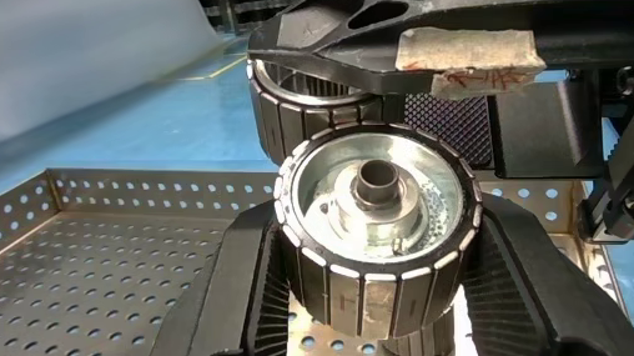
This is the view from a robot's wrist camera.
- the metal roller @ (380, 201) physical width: 1.3 in
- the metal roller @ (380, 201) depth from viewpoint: 3.2 in
